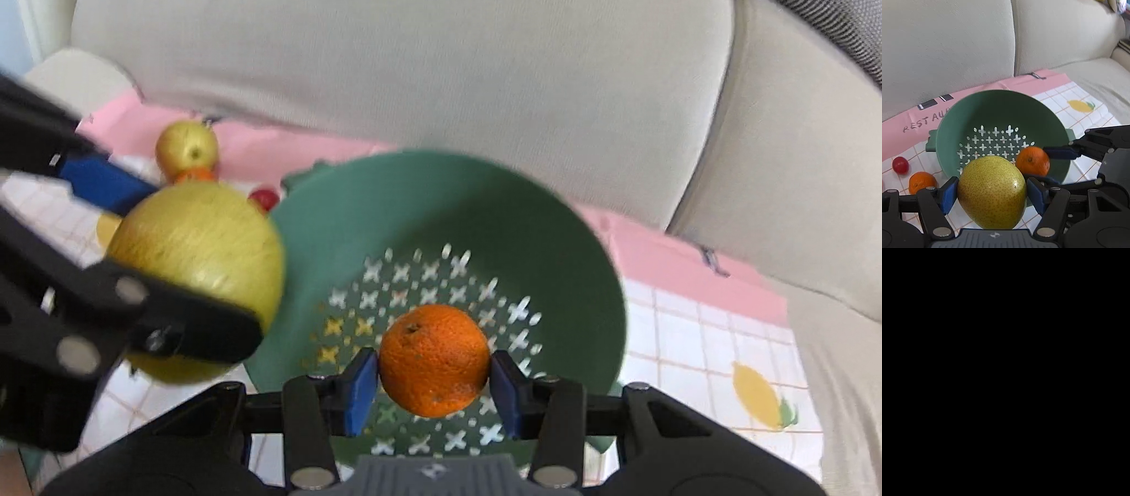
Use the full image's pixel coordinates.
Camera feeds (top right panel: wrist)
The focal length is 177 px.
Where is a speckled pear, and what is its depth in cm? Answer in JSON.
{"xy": [991, 192], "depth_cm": 11.4}
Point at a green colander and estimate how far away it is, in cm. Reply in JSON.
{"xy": [1017, 108], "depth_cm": 29.3}
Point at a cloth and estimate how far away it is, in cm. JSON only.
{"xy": [1083, 122], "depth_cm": 39.1}
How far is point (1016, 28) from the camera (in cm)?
43.1
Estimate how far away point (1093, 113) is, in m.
0.411
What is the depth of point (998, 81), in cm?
45.3
